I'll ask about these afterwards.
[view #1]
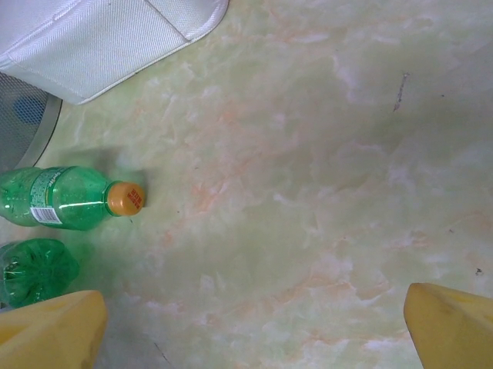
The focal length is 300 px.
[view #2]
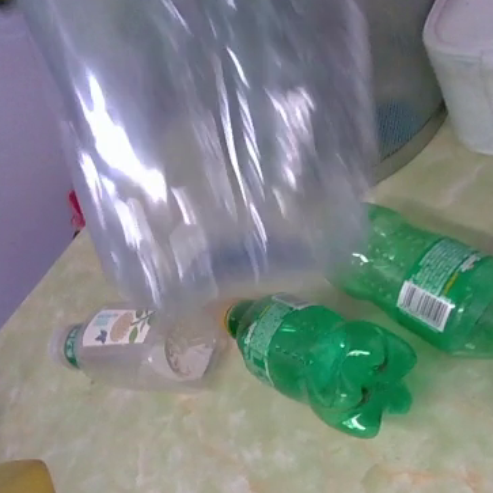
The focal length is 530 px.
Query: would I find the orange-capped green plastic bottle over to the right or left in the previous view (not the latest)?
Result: Left
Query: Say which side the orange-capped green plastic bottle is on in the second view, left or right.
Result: Right
